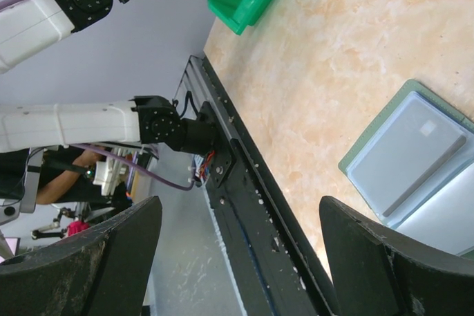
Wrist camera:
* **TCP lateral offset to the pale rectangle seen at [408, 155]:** 13.1 centimeters right.
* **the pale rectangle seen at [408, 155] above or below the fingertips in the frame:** Above.
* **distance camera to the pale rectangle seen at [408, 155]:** 23.7 centimeters.
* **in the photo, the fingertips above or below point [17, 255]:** Above.
